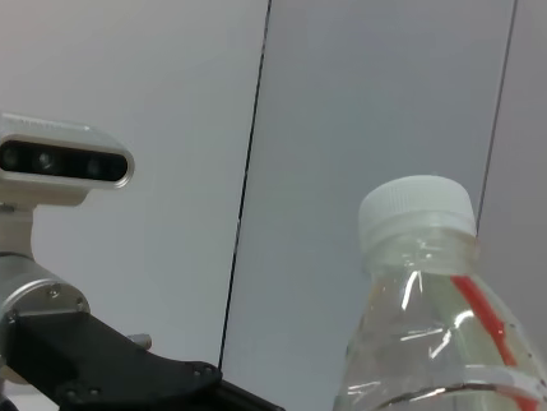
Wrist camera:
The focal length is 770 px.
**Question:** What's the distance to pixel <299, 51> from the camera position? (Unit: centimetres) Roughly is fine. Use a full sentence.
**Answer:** The camera is separated from pixel <299, 51> by 95 cm.

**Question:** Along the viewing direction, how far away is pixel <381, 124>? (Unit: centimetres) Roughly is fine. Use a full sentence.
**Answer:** Along the camera's viewing axis, pixel <381, 124> is 81 cm out.

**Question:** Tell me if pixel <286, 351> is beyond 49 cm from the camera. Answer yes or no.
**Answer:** Yes

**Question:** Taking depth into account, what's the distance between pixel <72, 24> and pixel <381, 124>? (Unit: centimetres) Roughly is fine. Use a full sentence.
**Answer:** Pixel <72, 24> and pixel <381, 124> sit about 37 cm from each other.

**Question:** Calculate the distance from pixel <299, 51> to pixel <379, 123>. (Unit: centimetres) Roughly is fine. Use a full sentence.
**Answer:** The straight-line distance between pixel <299, 51> and pixel <379, 123> is 19 cm.

